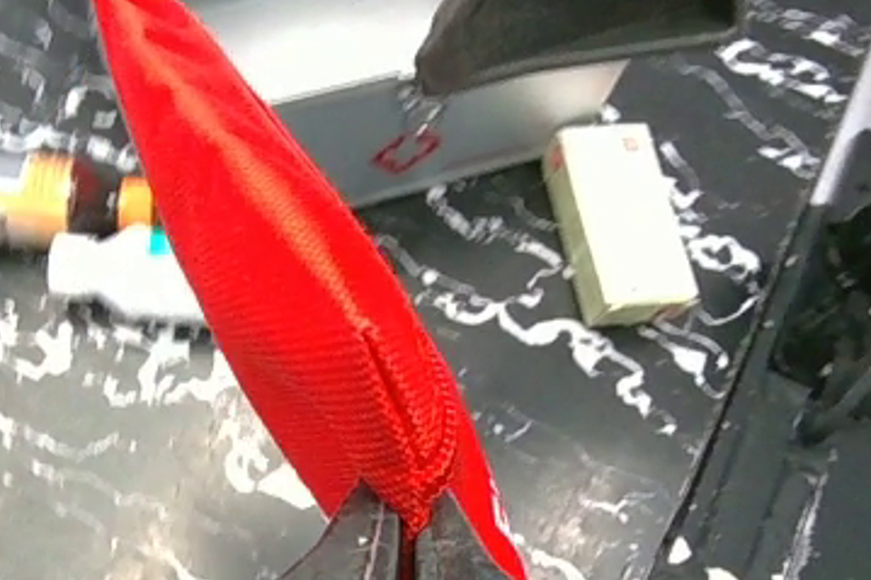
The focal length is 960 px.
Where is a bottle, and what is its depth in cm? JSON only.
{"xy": [3, 200], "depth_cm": 45.3}
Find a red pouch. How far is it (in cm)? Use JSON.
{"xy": [326, 345], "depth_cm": 12.7}
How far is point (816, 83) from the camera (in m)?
0.637
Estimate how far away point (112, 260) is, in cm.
45.5
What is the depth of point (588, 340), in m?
0.532
